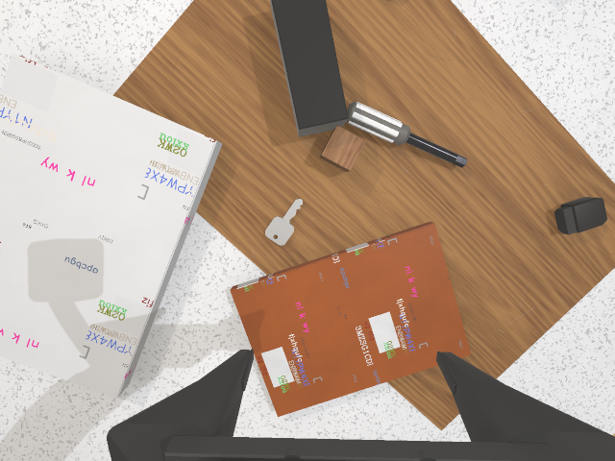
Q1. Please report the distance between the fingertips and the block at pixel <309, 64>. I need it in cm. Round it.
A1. about 20 cm

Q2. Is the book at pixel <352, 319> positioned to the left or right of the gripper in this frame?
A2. right

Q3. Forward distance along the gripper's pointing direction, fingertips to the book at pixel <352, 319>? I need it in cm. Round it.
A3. about 15 cm

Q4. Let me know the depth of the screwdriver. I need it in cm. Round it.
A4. about 28 cm

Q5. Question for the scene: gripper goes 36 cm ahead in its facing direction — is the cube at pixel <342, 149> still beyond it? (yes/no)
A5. no

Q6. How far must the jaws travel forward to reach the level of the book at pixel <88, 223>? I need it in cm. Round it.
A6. about 14 cm

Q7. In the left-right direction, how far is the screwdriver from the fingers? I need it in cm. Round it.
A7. 5 cm to the right

